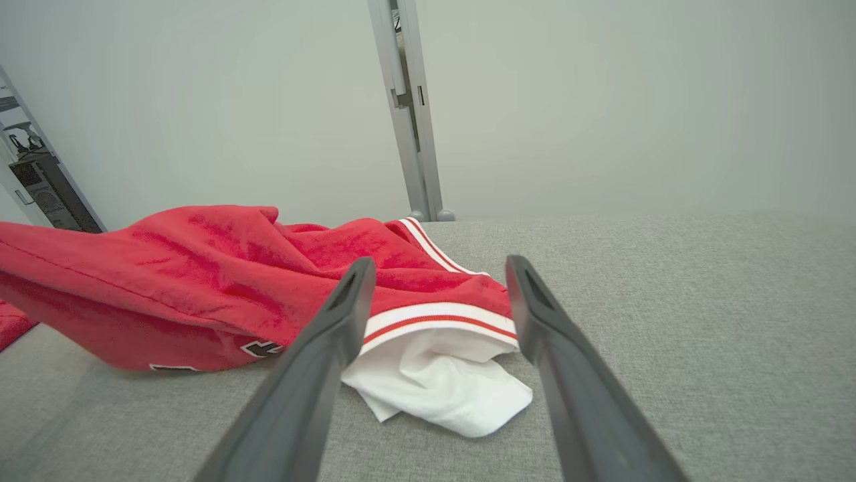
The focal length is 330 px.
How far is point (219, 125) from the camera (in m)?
0.737
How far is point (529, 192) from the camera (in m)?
0.686
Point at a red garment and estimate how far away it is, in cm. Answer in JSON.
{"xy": [174, 292], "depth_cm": 21.1}
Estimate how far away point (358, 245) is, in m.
0.258
